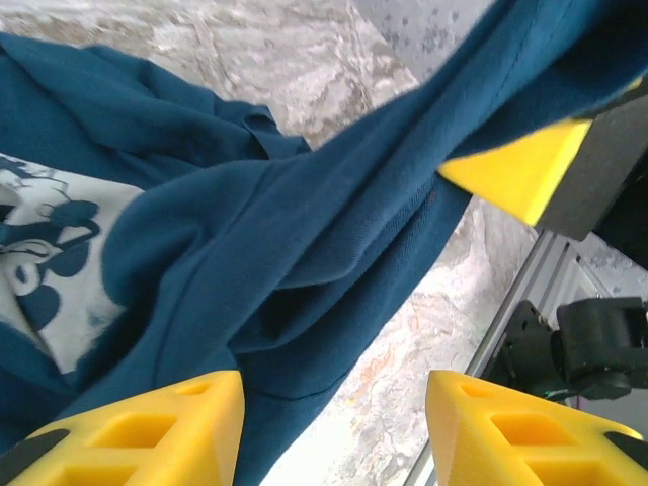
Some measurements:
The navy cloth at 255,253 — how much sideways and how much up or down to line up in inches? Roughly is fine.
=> left: 1 and up: 1
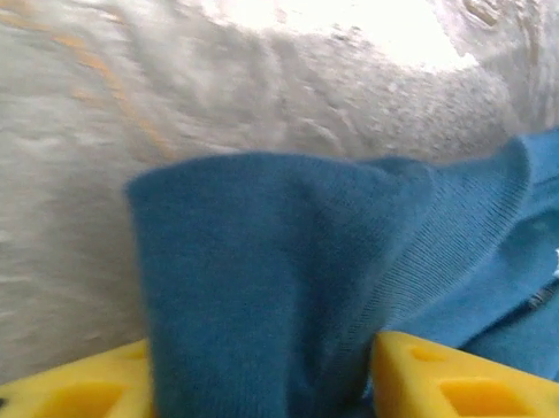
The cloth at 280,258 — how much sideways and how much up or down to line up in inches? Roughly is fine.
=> left: 0 and up: 1
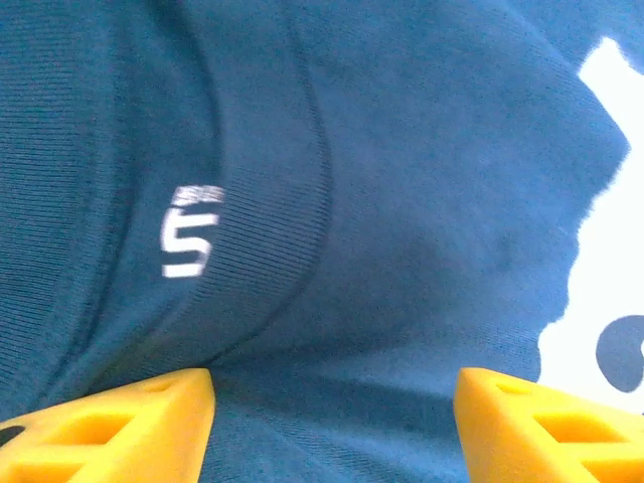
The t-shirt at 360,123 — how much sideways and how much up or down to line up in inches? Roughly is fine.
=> right: 0 and up: 2
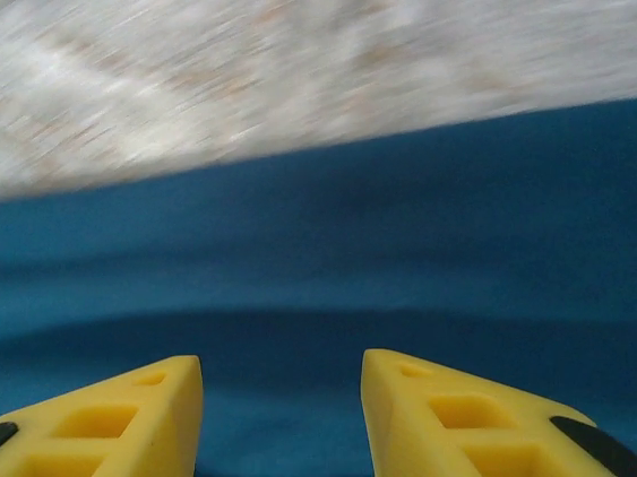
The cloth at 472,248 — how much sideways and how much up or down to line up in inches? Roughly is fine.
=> right: 2 and up: 1
